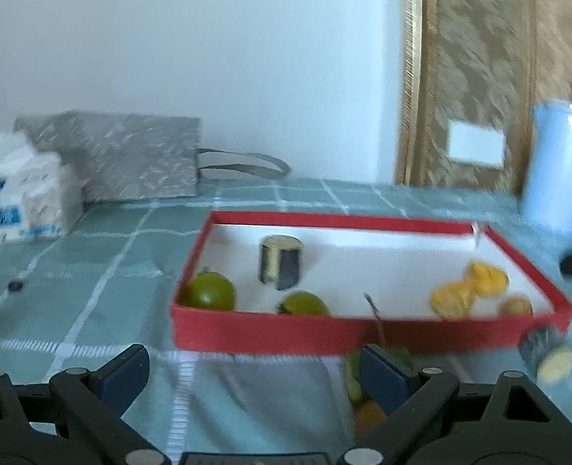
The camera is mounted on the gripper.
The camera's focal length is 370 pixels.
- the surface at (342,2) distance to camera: 74.6 cm.
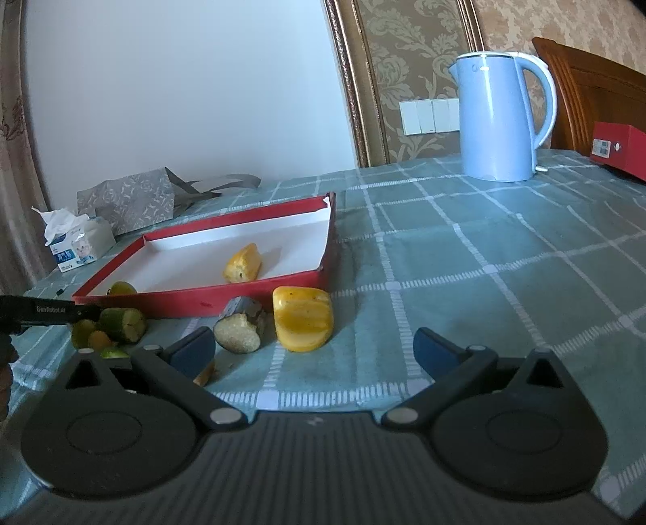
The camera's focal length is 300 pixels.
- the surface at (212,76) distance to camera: 73.5 cm.
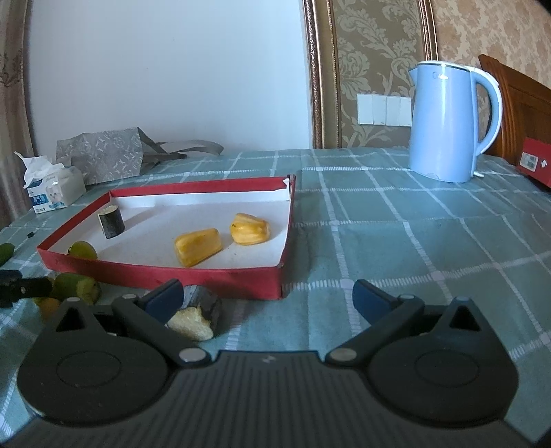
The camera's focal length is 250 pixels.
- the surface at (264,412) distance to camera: 3.9 cm.
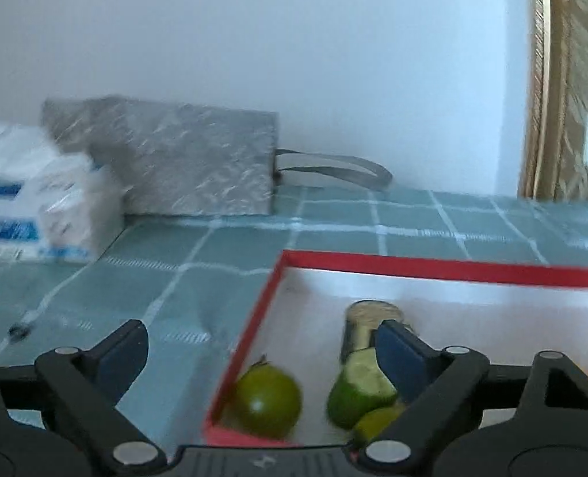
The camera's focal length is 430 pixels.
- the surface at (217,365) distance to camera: 25.4 cm.
